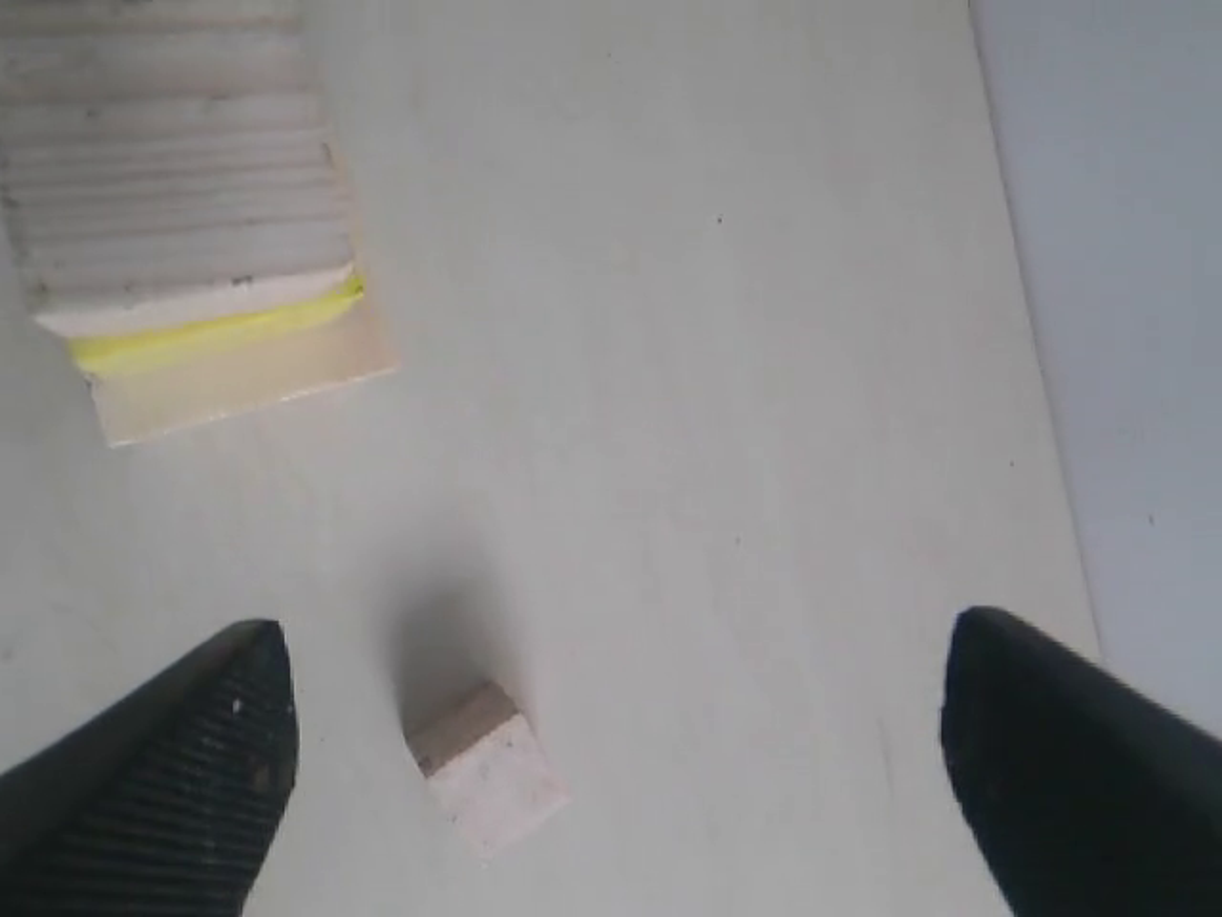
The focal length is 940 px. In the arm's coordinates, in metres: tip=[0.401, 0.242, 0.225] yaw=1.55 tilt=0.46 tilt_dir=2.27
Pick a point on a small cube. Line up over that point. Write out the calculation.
Small cube: pixel (493, 784)
Where the gripper would land: (366, 471)
Error right in the image ≈ 0.039 m
Error up in the image ≈ -0.105 m
Image right, in the arm's axes = (cos(yaw), sin(yaw)) = (cos(1.55), sin(1.55)) = (0.021, 1.000)
Image up, in the arm's axes = (-sin(yaw), cos(yaw)) = (-1.000, 0.021)
Move = error right * image right + error up * image up = 0.039 * (0.021, 1.000) + (-0.105) * (-1.000, 0.021) = (0.106, 0.037) m
New position = tip + move = (0.401, 0.242) + (0.106, 0.037) = (0.507, 0.279) m
Length of the move = sqrt(0.106^2 + 0.037^2) = 0.112 m
Lined up before the move (within 0.02 m)? 0.112 >= 0.02, so no
